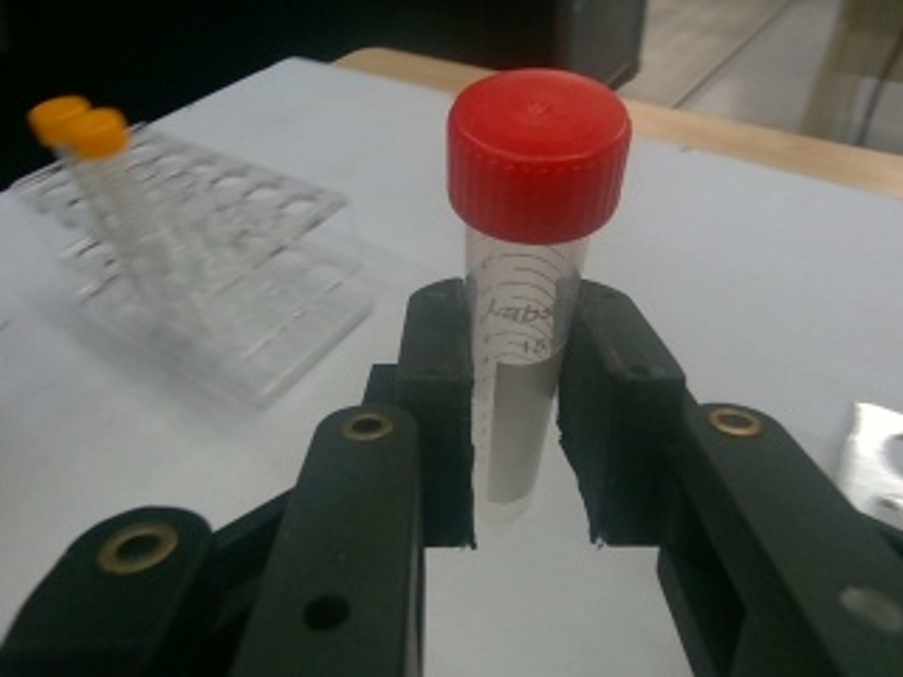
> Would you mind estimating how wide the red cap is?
0.8 inches
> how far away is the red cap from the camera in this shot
2.6 inches, roughly.
